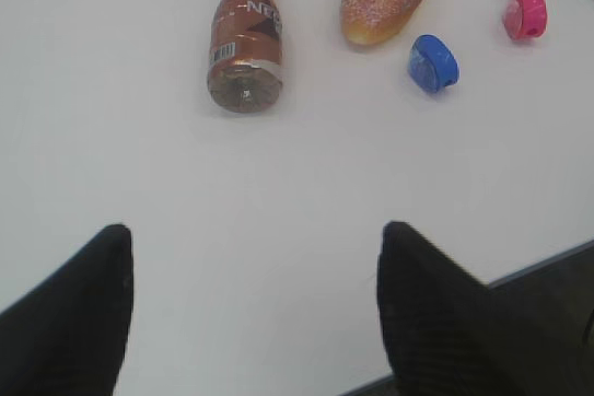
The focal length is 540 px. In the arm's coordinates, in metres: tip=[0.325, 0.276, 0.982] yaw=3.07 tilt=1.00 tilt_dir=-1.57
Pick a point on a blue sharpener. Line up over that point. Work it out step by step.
Blue sharpener: pixel (434, 71)
Where the gripper would land: below the picture
Gap right in the picture: about 0.112 m
Gap up in the picture: about 0.215 m
Picture right, in the arm's axes = (cos(yaw), sin(yaw)) = (cos(3.07), sin(3.07)) = (-0.997, 0.072)
Picture up, in the arm's axes = (-sin(yaw), cos(yaw)) = (-0.072, -0.997)
Move = gap right * picture right + gap up * picture up = 0.112 * (-0.997, 0.072) + 0.215 * (-0.072, -0.997) = (-0.127, -0.206) m
Goal = tip + move = (0.325, 0.276) + (-0.127, -0.206) = (0.198, 0.070) m
Length of the move = sqrt((-0.127)^2 + (-0.206)^2) = 0.242 m
Lined up already (within 0.02 m)? 0.242 >= 0.02, so no
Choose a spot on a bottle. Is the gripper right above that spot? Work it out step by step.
Bottle: pixel (245, 83)
Where the gripper would land: below the picture
Gap right in the picture: about -0.025 m
Gap up in the picture: about 0.210 m
Picture right, in the arm's axes = (cos(yaw), sin(yaw)) = (cos(3.07), sin(3.07)) = (-0.997, 0.072)
Picture up, in the arm's axes = (-sin(yaw), cos(yaw)) = (-0.072, -0.997)
Move = gap right * picture right + gap up * picture up = -0.025 * (-0.997, 0.072) + 0.210 * (-0.072, -0.997) = (0.010, -0.211) m
Goal = tip + move = (0.325, 0.276) + (0.010, -0.211) = (0.335, 0.065) m
Length of the move = sqrt(0.010^2 + (-0.211)^2) = 0.211 m
Lined up (within 0.02 m)? 0.211 >= 0.02, so no
